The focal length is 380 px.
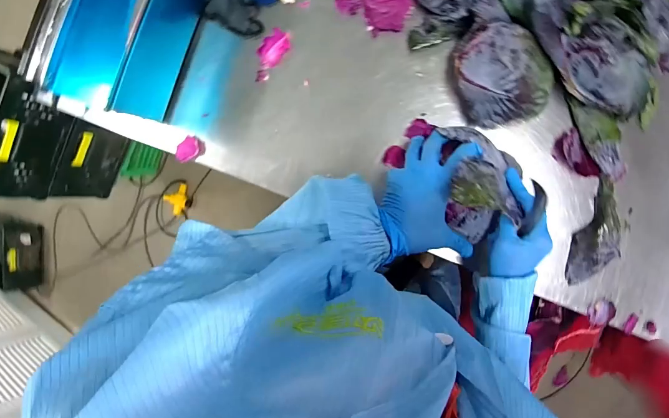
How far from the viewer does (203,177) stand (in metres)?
1.434

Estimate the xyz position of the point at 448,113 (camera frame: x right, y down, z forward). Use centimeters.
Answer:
(18.0, -13.9, 55.8)

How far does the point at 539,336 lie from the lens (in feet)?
2.435

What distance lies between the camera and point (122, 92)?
0.575 meters

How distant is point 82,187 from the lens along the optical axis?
3.564 ft

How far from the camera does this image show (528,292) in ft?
1.320

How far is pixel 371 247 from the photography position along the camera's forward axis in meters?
0.402

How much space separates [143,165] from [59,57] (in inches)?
35.66

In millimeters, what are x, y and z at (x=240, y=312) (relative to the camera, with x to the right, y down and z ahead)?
(-51, 59, 207)

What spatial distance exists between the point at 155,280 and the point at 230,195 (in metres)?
1.454

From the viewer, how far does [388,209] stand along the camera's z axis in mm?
433

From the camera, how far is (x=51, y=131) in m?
0.863

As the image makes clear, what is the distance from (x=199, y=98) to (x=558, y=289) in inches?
27.52

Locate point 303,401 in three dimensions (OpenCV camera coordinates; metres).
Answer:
(-0.011, 0.104, 0.189)

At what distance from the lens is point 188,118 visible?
635 mm

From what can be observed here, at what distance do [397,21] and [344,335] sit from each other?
0.504 m

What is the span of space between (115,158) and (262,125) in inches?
33.19

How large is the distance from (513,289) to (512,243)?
52mm
